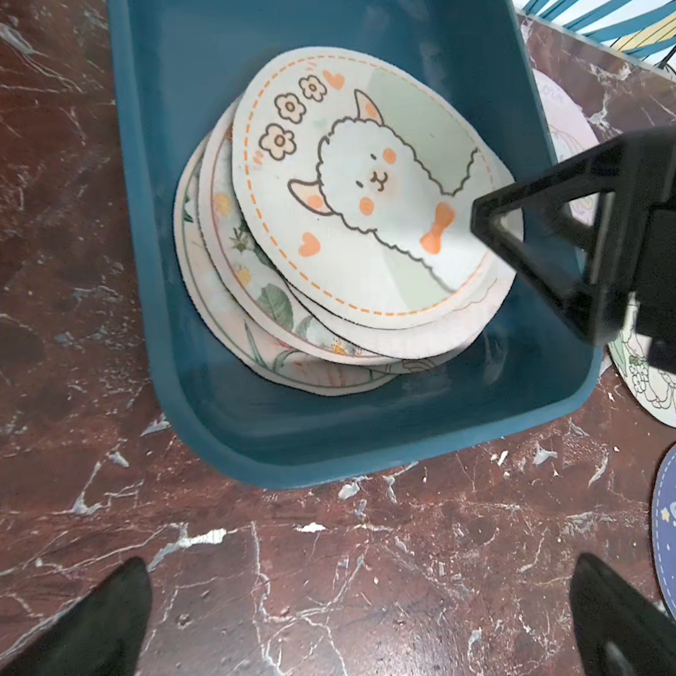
The lateral and vertical move bringing the gripper in line with the alpaca coaster at 367,168 is 0.2 in to the right and 2.1 in up.
Depth-wise, along the approach, the alpaca coaster at 367,168 lies in front of the fingers by 8.5 in.
